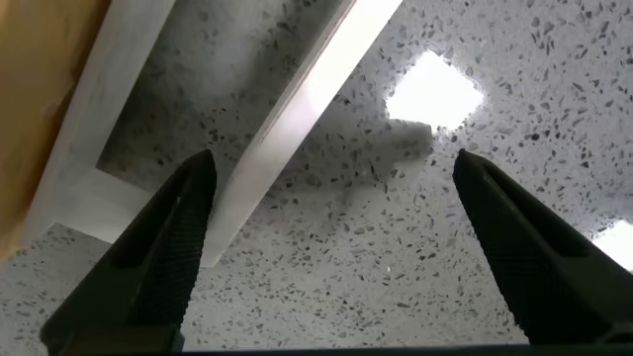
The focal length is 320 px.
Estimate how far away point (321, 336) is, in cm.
18.3
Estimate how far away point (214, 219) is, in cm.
11.1
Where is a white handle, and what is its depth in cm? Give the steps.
Pixel: (296, 109)
Opposite edges: (270, 112), (305, 136)
Span in the image = √((305 - 270)² + (136 - 112)²) = 42 px
Real span ≈ 1.3 cm
Depth = focal length × real span / span in the image = 320 × 1.3 / 42 = 9.9 cm
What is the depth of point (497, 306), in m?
0.18
